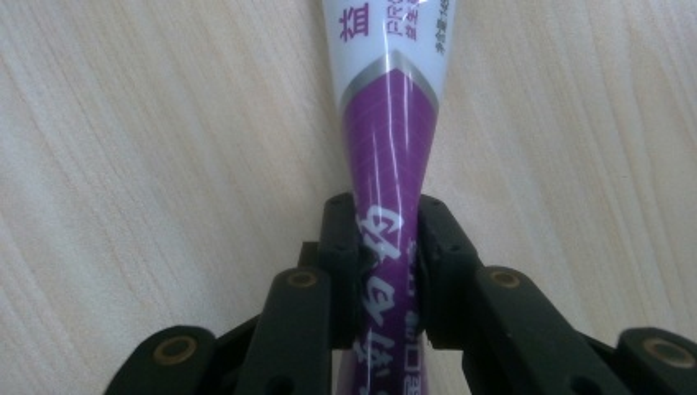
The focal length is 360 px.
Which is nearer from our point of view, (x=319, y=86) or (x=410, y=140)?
(x=410, y=140)

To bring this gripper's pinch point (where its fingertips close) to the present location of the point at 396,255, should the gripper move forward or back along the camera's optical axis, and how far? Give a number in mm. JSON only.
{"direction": "back", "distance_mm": 31}

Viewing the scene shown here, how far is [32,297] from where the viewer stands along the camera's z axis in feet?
0.342

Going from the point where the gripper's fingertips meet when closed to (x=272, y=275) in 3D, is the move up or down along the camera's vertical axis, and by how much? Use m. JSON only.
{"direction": "down", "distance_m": 0.019}

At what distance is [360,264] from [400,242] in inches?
0.40

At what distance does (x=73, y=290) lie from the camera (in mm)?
106

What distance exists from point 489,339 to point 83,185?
11.4cm

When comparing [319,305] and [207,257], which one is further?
[207,257]

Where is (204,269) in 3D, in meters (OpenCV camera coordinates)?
(-0.045, 0.022, 0.111)

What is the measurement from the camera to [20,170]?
0.102 m

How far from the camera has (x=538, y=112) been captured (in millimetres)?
124

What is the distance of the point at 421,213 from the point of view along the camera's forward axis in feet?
0.300

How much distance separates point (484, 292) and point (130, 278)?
10.1cm

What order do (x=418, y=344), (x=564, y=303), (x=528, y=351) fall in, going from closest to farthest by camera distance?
(x=528, y=351) → (x=418, y=344) → (x=564, y=303)

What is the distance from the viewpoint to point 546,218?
0.127 metres

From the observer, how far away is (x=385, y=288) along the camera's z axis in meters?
0.080

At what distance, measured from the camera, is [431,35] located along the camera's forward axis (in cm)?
8.4

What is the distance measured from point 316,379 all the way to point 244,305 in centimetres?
7.3

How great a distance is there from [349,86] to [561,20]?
90mm

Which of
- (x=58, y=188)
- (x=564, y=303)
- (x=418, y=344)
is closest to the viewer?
(x=418, y=344)

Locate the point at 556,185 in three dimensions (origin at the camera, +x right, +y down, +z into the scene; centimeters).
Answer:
(7.5, -0.4, 12.7)

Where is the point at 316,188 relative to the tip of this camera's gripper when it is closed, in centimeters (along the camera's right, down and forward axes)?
(-1.9, -0.9, 0.2)

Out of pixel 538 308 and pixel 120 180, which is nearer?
pixel 538 308

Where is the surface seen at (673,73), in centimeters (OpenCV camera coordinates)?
(12.0, -4.6, 13.1)

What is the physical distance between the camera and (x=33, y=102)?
0.332ft

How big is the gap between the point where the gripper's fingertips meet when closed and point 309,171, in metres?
0.026

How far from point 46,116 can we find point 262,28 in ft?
0.220
